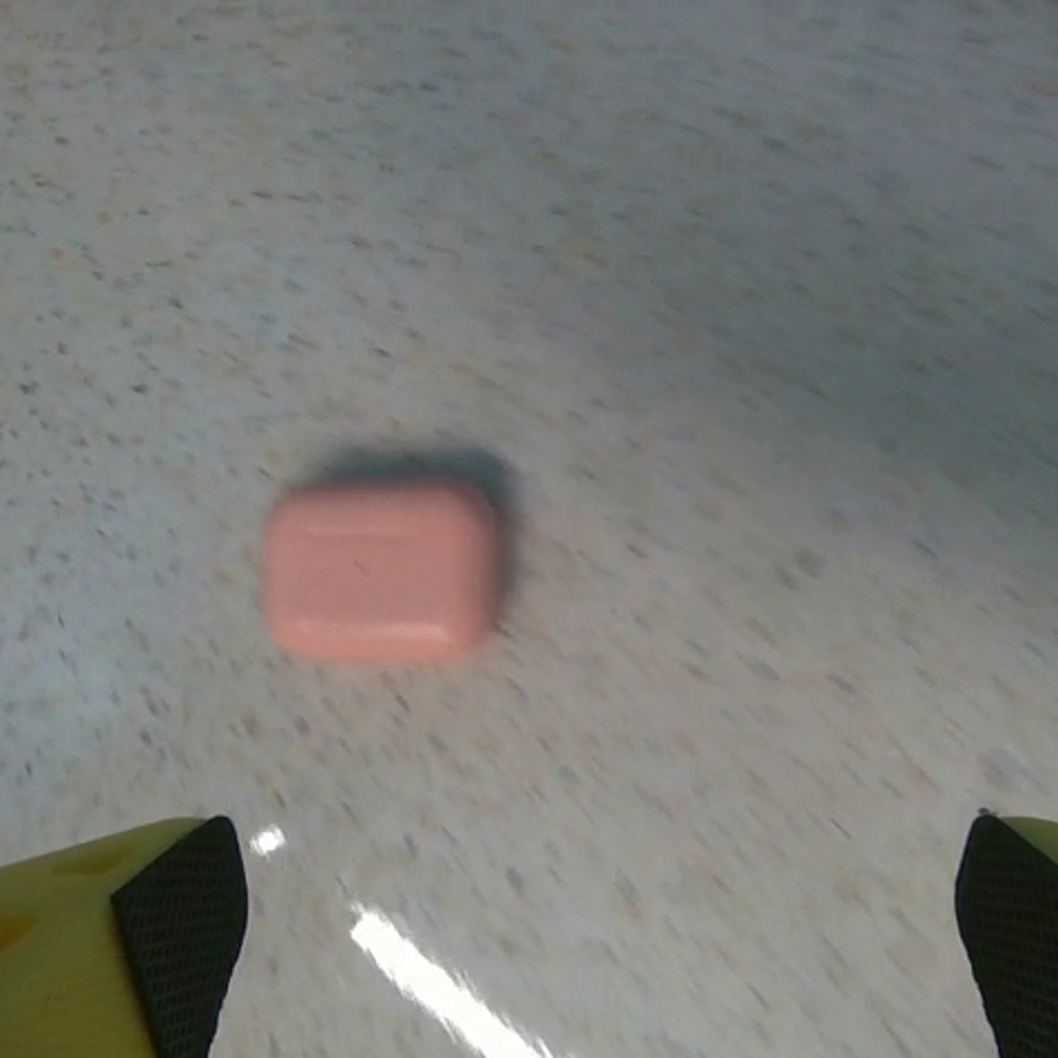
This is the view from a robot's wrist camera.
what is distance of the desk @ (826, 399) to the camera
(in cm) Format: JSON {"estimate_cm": 21.0}
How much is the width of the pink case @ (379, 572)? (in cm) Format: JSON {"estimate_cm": 5.7}
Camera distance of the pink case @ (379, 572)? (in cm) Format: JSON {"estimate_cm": 20.2}
